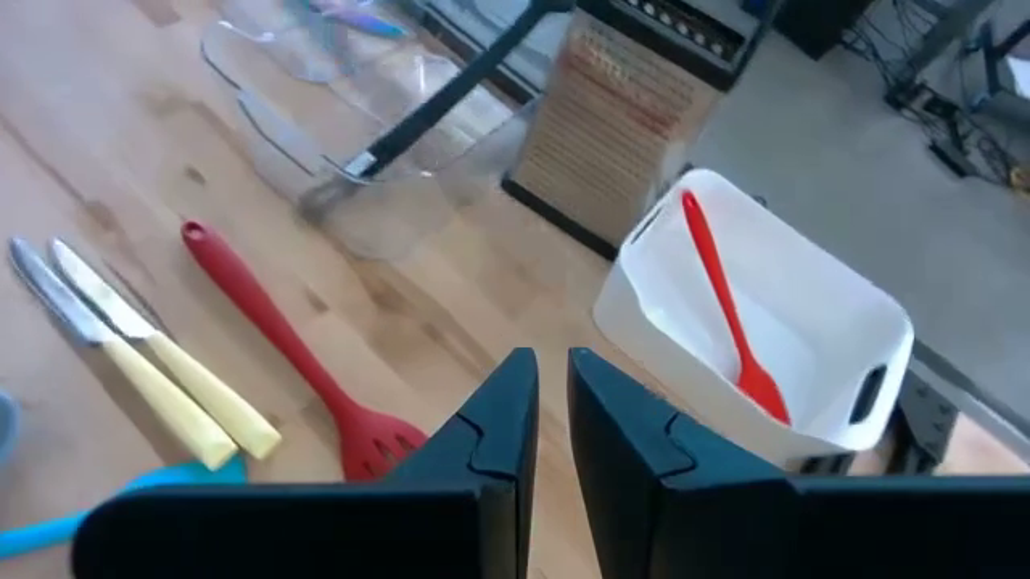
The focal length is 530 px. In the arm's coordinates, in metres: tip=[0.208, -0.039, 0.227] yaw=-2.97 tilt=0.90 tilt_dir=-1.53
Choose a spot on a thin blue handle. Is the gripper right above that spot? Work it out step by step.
Thin blue handle: at (34, 537)
Spot straight below the gripper: (465, 516)
Error right in the image ≈ -0.220 m
Error up in the image ≈ -0.019 m
Image right, in the arm's axes = (cos(yaw), sin(yaw)) = (cos(-2.97), sin(-2.97)) = (-0.985, -0.171)
Image up, in the arm's axes = (-sin(yaw), cos(yaw)) = (0.171, -0.985)
Move = error right · image right + error up · image up = -0.220 · (-0.985, -0.171) + (-0.019) · (0.171, -0.985) = (0.213, 0.056) m
Goal = tip + move = (0.208, -0.039) + (0.213, 0.056) = (0.421, 0.017) m
Distance to move = √(0.213² + 0.056²) = 0.220 m
Lined up (within 0.02 m)? 0.220 ≥ 0.02, so no
